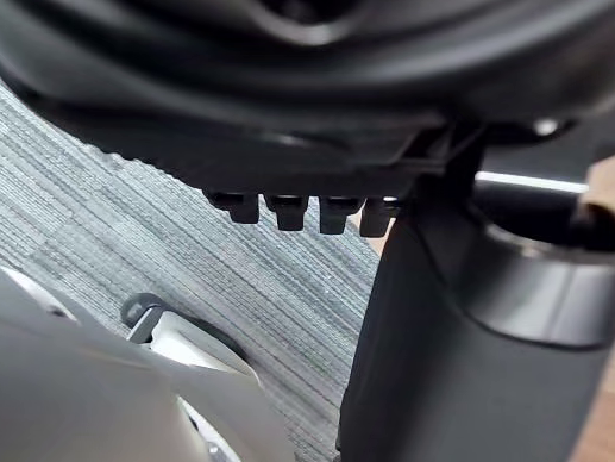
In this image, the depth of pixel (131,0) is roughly 4.2 cm.
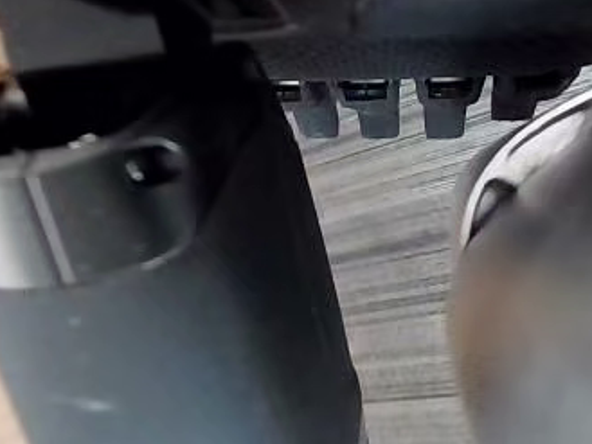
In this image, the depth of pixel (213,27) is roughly 6.1 cm.
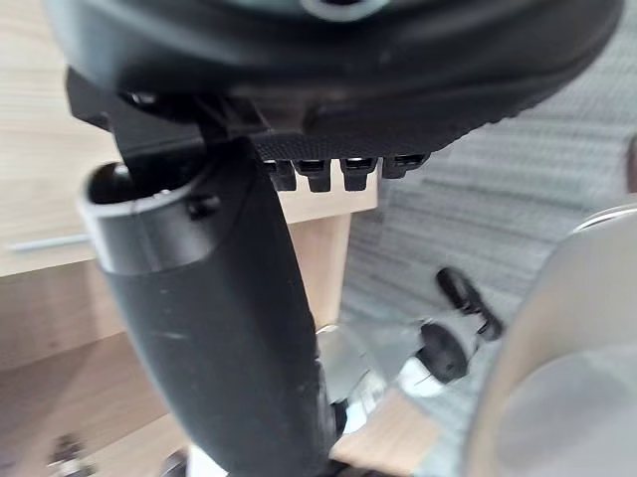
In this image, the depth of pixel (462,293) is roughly 68.7 cm.
